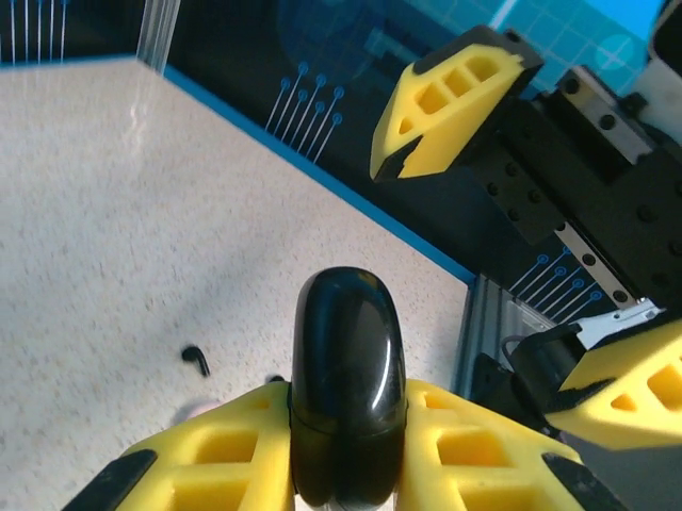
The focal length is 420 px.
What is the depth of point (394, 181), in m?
0.732
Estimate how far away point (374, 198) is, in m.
0.760
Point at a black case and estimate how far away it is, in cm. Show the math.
Pixel: (346, 362)
Endpoints: (291, 385), (404, 385)
Size in the image = 404 - 291 = 113 px
Real size ≈ 1.9 cm
Distance = focal length × real size / size in the image = 420 × 1.9 / 113 = 7.1 cm
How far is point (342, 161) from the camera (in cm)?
74.9
